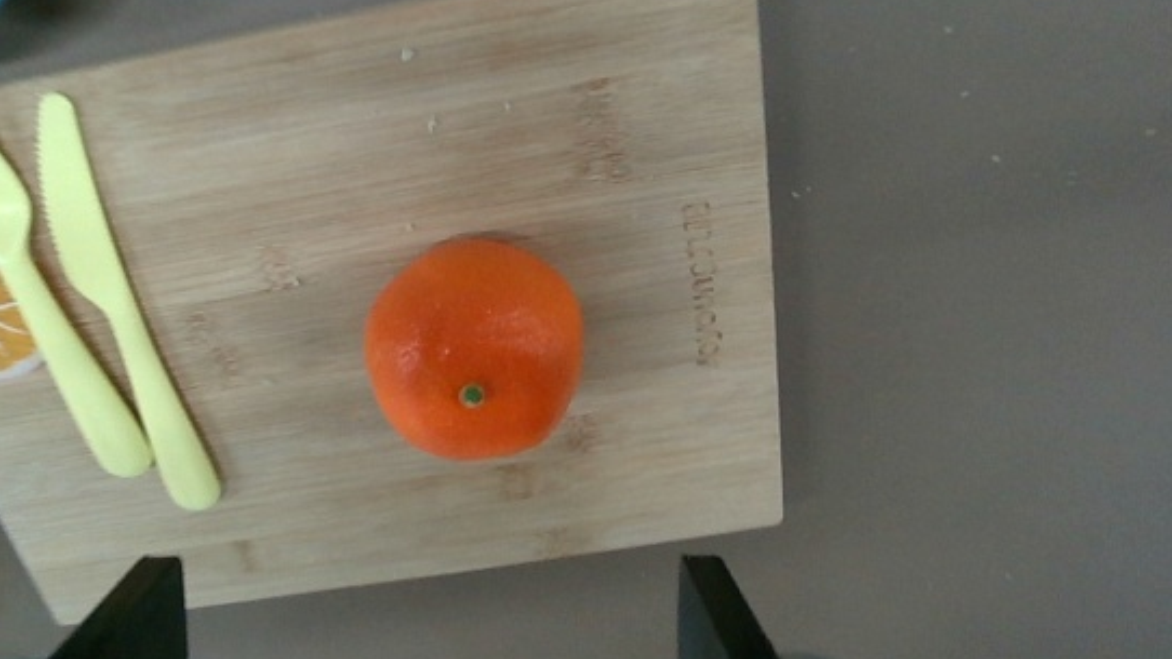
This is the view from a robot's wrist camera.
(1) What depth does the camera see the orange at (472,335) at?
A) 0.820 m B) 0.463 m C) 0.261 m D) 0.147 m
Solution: C
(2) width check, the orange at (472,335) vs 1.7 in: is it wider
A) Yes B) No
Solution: A
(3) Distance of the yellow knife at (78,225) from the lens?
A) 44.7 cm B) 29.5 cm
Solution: B
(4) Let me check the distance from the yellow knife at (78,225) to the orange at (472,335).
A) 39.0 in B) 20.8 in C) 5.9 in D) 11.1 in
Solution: C
